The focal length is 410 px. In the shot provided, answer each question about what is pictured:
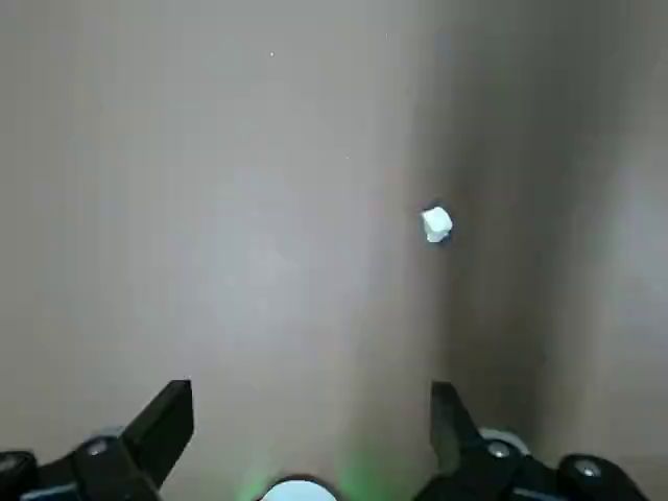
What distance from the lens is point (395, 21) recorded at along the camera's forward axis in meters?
0.537

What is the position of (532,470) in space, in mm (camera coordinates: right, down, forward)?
(47, 51, 95)

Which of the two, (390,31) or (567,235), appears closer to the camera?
(390,31)

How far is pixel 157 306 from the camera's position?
64.4 centimetres

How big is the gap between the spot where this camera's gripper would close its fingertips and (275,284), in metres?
0.479

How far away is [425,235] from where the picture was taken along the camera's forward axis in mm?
602

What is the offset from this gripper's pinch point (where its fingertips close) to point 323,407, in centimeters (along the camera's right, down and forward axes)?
(-1.3, 20.1, 51.6)

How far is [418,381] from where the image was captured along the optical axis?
0.654 metres

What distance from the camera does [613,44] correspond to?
53.2 cm

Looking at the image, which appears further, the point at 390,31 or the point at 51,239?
the point at 51,239

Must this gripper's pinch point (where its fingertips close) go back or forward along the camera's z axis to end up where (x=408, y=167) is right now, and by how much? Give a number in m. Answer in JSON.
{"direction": "forward", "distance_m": 0.425}

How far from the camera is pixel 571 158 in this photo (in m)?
0.568

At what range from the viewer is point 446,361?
64.5 cm

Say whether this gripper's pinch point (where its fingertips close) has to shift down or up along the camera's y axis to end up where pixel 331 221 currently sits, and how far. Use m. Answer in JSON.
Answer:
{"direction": "up", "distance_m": 0.102}

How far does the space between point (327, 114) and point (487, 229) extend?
286mm

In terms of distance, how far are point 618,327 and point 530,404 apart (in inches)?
7.12

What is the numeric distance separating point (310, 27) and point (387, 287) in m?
0.383

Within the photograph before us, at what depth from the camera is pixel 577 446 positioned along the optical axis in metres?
0.668

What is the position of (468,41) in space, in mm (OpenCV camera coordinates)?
(178, -289, 539)

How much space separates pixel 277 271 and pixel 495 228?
0.332m

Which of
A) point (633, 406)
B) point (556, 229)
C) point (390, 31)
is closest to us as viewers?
point (390, 31)

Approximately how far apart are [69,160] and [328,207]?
39.0cm

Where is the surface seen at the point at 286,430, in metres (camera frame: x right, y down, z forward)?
(-0.084, 0.296, 0.685)

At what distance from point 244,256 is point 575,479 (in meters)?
0.568

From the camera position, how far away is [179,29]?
0.549 m

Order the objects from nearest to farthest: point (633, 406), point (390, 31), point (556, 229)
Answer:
point (390, 31)
point (556, 229)
point (633, 406)
